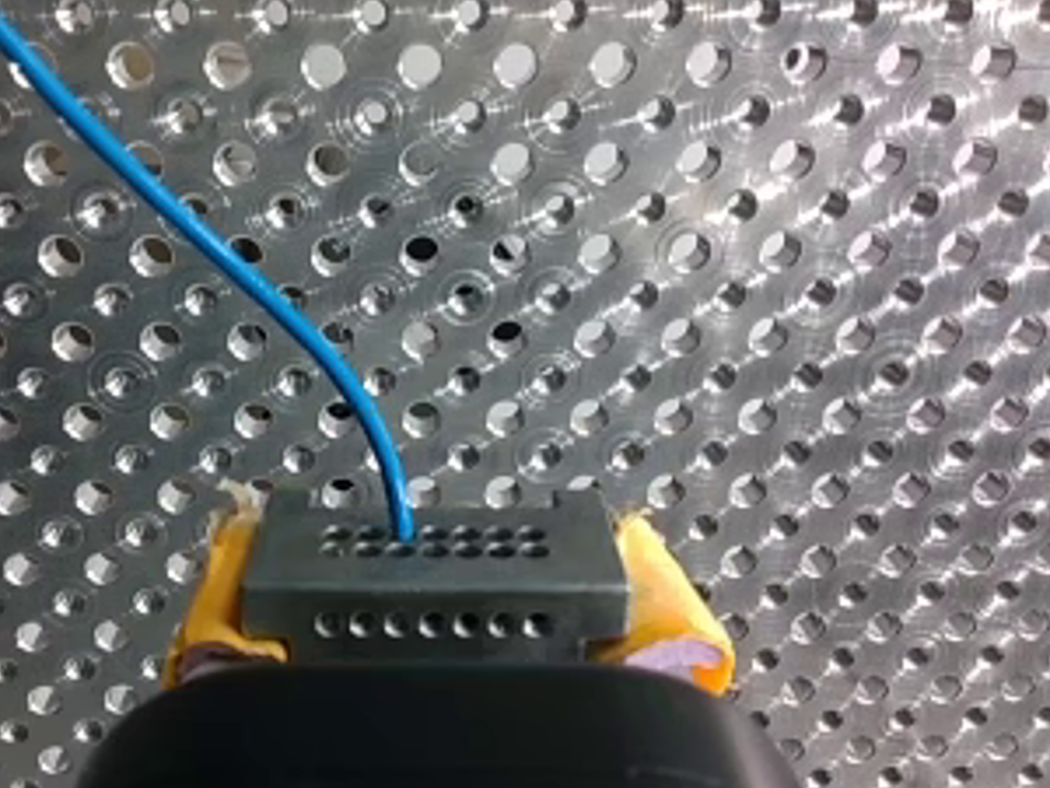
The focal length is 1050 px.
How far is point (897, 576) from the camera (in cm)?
27.1
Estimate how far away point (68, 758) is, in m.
0.292
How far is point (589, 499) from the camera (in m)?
0.128
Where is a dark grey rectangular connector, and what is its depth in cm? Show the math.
Location: (502, 590)
Edges: (246, 576), (624, 576)
Size in pixels = 624 - 246 = 378 px
Physical size ≈ 4.1 cm
Depth = focal length · physical size / size in pixels = 1050 · 4.1 / 378 = 11.4 cm
